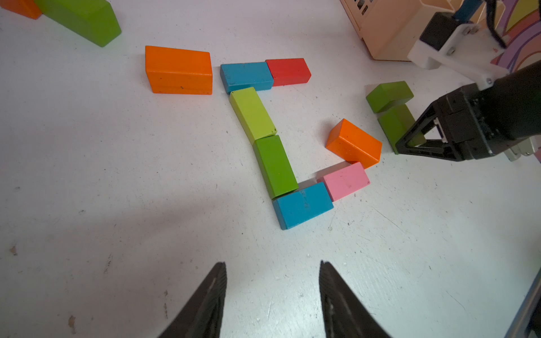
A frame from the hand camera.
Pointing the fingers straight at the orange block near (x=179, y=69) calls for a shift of 89 mm to the left and 83 mm up.
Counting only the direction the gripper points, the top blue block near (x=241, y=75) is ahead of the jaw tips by 182 mm.
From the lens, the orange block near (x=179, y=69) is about 183 mm away.
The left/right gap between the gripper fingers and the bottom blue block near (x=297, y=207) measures 26 mm to the right.
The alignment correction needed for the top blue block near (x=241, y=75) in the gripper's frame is 35 mm to the left and 77 mm up.
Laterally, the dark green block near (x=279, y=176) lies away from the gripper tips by 8 mm to the right.
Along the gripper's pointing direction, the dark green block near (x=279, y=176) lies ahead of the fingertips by 107 mm.
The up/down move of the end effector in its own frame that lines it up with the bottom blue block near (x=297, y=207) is 31 mm down.
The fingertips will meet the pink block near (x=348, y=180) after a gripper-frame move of 89 mm to the right, 24 mm down and 126 mm forward.
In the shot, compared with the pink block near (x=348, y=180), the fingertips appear lower.
